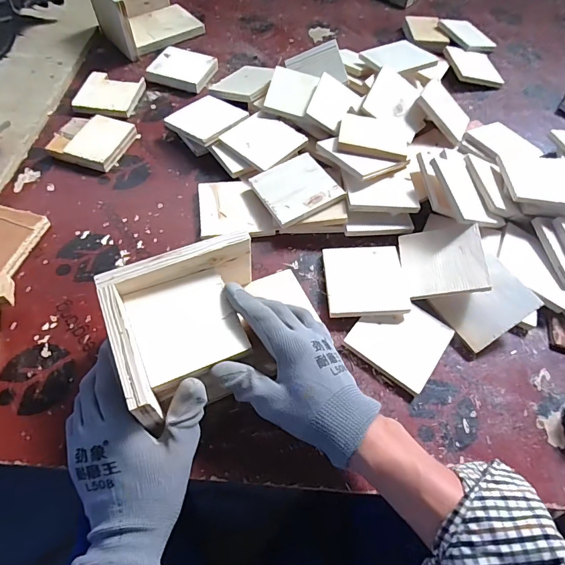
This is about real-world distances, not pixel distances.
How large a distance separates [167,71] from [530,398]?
672mm

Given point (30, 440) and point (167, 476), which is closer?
point (167, 476)

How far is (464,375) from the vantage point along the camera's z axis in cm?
41.6

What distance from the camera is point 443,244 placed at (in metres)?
0.46

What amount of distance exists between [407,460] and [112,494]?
222 mm

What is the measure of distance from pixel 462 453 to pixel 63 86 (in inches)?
29.16

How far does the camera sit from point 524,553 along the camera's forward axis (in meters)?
0.24

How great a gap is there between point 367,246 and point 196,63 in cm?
42.8

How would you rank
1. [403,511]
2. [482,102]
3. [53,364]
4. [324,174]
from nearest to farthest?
[403,511]
[53,364]
[324,174]
[482,102]

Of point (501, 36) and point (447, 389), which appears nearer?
point (447, 389)

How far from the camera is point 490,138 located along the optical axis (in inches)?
23.19

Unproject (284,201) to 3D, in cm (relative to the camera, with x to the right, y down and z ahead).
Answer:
(0.3, -9.9, 48.0)

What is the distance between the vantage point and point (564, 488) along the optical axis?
0.36 m

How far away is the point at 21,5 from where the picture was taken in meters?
0.65

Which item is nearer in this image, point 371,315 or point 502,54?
point 371,315

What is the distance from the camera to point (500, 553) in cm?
24.8

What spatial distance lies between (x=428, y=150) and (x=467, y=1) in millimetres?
523

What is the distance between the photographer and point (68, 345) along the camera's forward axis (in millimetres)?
402

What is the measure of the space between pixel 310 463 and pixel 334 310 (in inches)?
6.08

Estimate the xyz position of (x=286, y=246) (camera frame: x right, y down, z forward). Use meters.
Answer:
(0.005, -0.045, 0.487)

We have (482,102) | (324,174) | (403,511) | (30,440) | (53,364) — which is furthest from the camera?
(482,102)

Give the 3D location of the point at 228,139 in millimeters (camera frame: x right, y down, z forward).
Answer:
(-73, -194, 532)

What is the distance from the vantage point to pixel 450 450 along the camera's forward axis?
14.76 inches
